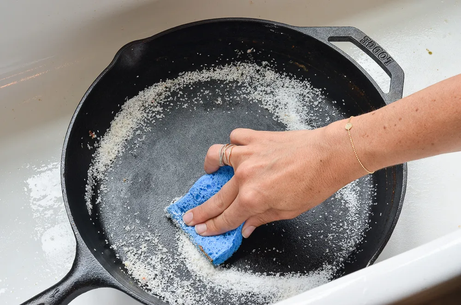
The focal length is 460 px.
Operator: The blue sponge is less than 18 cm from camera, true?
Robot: No
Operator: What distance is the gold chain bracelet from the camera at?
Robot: Roughly 35.8 cm
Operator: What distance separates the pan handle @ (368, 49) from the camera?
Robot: Roughly 44.1 cm
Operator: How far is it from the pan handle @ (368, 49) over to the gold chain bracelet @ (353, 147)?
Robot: Roughly 13.0 cm
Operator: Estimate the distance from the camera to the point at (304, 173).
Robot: Roughly 37.7 cm
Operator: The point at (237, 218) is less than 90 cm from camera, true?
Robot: Yes
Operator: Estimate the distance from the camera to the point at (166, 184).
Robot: Roughly 47.3 cm
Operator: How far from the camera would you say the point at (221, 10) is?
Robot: Roughly 53.2 cm
